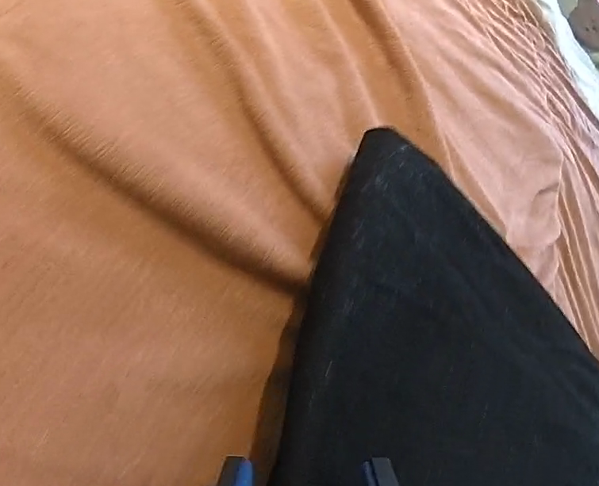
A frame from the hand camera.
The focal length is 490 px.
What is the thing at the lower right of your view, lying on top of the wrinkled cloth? A piece of black fabric
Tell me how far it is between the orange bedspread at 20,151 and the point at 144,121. 1.7 inches
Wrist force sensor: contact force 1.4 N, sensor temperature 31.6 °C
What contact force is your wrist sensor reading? My wrist sensor reads a contact force of 1.4 N.
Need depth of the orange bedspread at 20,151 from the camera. 4.8 inches
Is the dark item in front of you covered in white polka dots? No, it's plain black.
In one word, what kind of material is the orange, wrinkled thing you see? Fabric
